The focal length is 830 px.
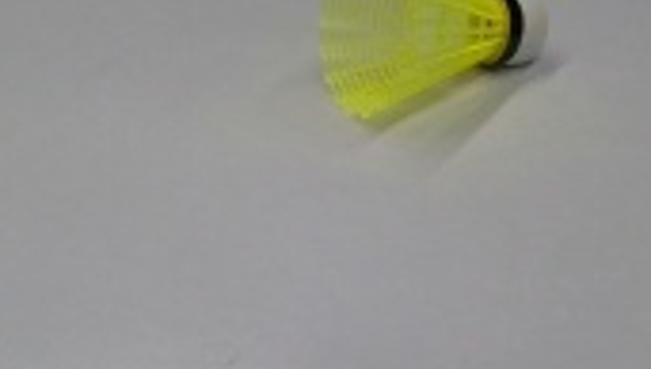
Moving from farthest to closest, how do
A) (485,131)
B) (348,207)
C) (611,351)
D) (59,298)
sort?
1. (485,131)
2. (348,207)
3. (59,298)
4. (611,351)

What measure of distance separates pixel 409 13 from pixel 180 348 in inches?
5.80

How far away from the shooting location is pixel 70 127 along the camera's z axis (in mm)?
308

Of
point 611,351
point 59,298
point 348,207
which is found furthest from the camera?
point 348,207

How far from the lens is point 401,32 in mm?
295

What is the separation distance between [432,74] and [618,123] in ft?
0.22

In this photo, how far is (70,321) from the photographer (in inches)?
8.55

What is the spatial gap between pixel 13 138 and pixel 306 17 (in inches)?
5.56

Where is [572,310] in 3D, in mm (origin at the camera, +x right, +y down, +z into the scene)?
(63, 32, 208)

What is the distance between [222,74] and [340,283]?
14.2cm

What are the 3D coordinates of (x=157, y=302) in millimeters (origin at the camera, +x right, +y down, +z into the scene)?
(-45, 32, 222)

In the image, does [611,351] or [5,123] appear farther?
[5,123]

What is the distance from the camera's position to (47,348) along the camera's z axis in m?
0.21

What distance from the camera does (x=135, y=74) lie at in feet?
1.12

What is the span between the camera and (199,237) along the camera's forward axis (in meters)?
0.24

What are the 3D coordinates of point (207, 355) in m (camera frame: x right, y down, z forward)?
(-0.030, 0.043, 0.203)

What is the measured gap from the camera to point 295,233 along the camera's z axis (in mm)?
243

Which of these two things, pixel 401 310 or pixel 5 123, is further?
pixel 5 123

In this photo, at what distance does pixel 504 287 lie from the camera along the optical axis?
0.712 ft

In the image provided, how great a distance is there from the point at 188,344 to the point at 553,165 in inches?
5.14

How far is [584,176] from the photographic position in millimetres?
258

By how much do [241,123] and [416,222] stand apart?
88mm

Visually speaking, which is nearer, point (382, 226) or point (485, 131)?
point (382, 226)
